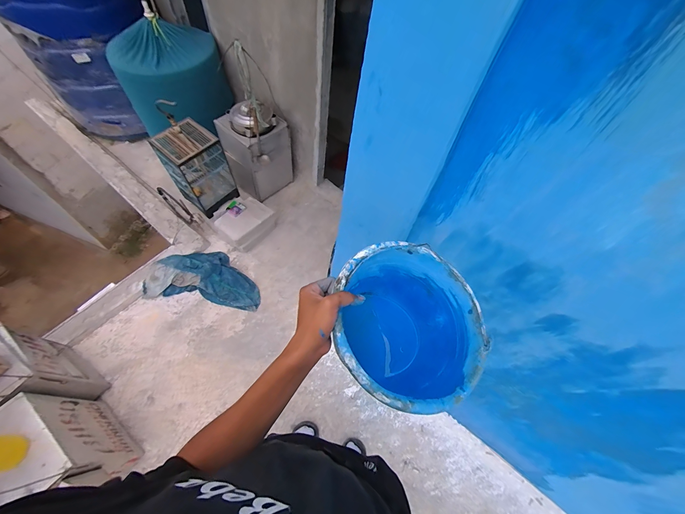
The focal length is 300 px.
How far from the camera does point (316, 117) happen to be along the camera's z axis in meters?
1.60

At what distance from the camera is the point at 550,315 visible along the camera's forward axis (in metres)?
0.61

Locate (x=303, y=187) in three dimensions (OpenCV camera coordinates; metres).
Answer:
(-0.269, -0.483, 2.043)

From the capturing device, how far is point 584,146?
1.289 feet

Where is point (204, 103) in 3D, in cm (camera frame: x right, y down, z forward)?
(-75.6, -84.1, 162.3)

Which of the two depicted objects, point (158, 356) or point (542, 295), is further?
point (158, 356)

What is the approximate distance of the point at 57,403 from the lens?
41.56 inches

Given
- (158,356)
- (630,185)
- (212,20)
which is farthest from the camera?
(212,20)

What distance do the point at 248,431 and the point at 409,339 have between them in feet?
1.03

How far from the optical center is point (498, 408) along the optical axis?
104.2 cm

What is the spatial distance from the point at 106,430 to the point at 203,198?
1148 millimetres

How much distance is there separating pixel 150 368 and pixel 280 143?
1364mm

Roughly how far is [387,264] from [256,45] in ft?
5.47

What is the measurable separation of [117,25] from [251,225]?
5.034 feet

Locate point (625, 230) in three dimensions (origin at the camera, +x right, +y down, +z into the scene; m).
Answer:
(0.409, -0.039, 0.428)

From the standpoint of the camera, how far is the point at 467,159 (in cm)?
51.1

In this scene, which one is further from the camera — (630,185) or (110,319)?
(110,319)

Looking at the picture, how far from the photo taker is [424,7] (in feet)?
1.26

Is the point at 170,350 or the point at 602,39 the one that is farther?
the point at 170,350

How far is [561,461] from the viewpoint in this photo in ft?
3.34

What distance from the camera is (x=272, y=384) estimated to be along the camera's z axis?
1.262ft

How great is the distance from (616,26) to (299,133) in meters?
1.69

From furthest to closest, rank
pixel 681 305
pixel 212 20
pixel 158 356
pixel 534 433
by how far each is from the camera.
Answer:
pixel 212 20 → pixel 158 356 → pixel 534 433 → pixel 681 305
